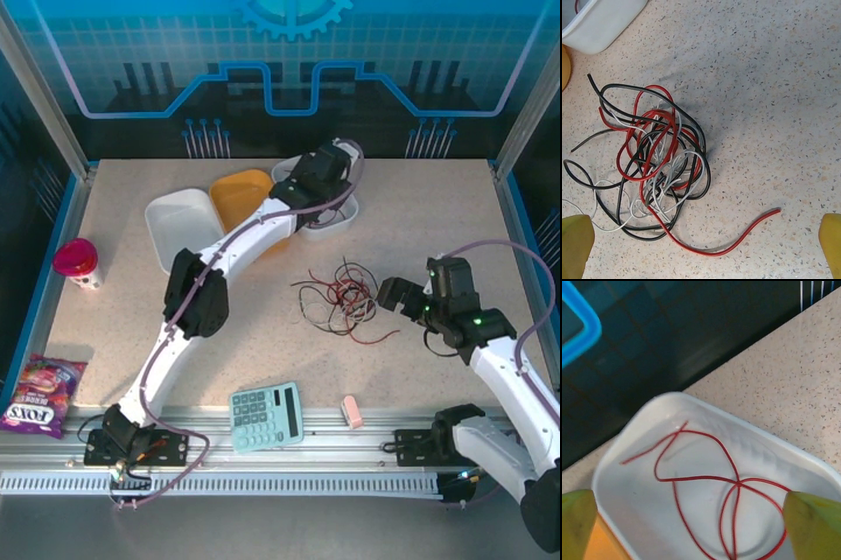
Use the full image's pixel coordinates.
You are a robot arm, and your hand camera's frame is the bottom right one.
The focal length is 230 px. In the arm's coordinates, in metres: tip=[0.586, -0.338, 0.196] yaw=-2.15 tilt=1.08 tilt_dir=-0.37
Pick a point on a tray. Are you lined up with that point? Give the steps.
Tray: at (645, 405)
Where the gripper would land, going straight down: (750, 539)
Gap right in the picture ~ -0.102 m
Gap up in the picture ~ 0.150 m
Picture right, in the arm's axes = (cos(yaw), sin(yaw)) = (cos(-2.15), sin(-2.15)) = (-0.547, -0.837)
Picture up, in the arm's axes = (-sin(yaw), cos(yaw)) = (0.837, -0.547)
Move = gap right * picture right + gap up * picture up = -0.102 * (-0.547, -0.837) + 0.150 * (0.837, -0.547) = (0.181, 0.003) m
Target = tip + move = (0.586, -0.338) + (0.181, 0.003) = (0.767, -0.335) m
Distance to move = sqrt(0.181**2 + 0.003**2) = 0.181 m
Lined up (within 0.02 m)? 0.181 >= 0.02, so no
